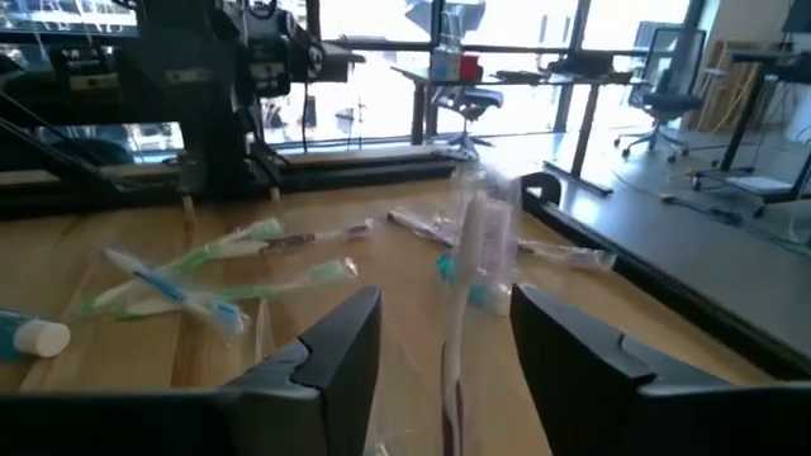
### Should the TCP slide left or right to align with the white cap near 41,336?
Left

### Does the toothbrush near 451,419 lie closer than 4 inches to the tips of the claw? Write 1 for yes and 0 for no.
0

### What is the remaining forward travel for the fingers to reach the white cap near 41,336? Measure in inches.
5.5 inches

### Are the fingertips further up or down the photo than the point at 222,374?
Up

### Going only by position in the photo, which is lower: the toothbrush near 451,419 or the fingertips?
The toothbrush near 451,419

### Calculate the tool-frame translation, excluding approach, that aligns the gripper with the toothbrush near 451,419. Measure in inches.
Right by 0.5 inches, then down by 5.8 inches

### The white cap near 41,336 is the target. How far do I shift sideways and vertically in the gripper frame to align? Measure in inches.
Left by 10.5 inches, then down by 4.4 inches

